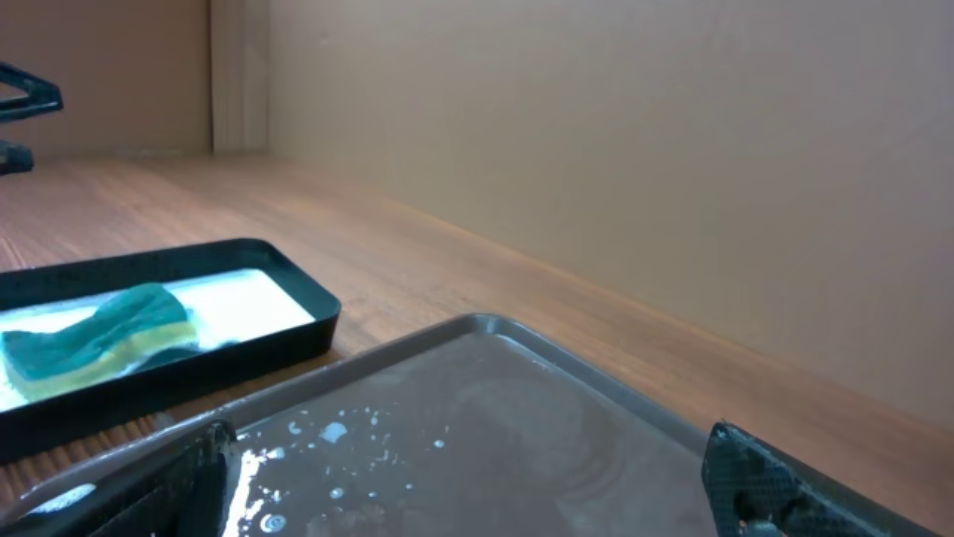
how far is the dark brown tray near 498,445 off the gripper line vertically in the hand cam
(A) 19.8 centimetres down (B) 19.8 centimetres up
A

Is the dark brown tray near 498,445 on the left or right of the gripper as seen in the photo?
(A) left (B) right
B

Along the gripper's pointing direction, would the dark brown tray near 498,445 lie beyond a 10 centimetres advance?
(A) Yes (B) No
A

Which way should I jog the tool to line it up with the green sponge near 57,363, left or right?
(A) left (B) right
A

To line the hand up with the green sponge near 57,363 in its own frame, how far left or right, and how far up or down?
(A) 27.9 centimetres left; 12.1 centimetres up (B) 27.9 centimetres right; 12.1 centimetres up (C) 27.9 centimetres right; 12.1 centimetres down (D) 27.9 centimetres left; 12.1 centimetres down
D

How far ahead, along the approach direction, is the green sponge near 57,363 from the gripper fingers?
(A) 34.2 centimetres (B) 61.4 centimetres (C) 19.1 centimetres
C

